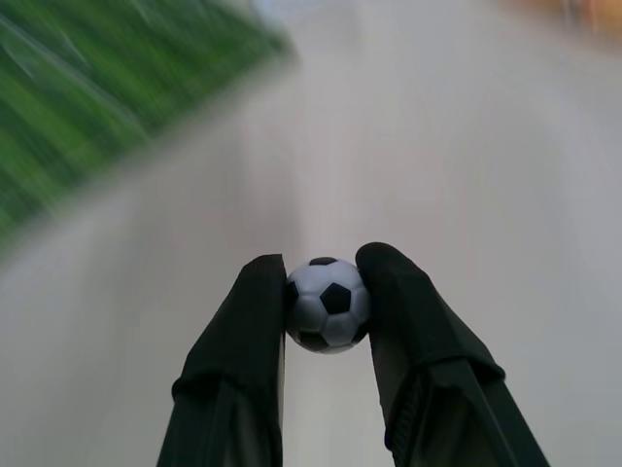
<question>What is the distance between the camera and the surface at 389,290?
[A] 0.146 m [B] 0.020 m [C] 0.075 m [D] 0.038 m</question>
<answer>C</answer>
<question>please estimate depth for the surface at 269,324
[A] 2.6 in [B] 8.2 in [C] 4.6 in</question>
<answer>A</answer>
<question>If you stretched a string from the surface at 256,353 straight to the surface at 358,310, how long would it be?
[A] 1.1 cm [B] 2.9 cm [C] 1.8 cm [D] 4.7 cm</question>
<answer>B</answer>
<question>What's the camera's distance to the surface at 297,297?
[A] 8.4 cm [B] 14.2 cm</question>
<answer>A</answer>
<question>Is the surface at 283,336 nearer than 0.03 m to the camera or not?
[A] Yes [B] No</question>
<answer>B</answer>
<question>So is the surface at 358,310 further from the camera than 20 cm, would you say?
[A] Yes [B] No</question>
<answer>B</answer>
